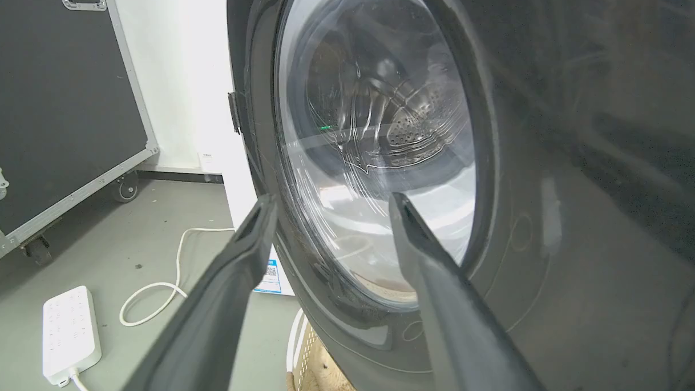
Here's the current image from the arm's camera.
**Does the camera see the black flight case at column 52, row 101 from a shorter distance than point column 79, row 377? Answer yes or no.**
no

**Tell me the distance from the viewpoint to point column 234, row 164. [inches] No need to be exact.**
19 in

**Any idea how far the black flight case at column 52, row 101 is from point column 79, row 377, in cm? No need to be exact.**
70 cm

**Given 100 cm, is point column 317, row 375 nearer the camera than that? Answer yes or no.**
yes

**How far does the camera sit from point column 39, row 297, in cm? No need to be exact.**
68 cm

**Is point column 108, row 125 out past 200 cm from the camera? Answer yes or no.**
no

